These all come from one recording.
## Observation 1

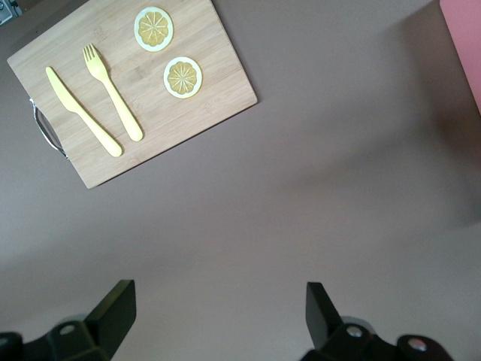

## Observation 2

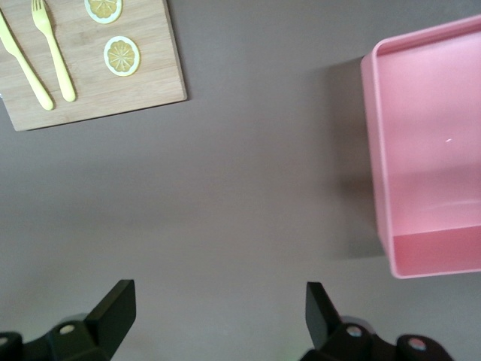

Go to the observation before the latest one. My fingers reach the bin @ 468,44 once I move 300mm right, 209mm up and 226mm forward.
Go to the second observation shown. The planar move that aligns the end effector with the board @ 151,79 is 131mm left and 187mm up.
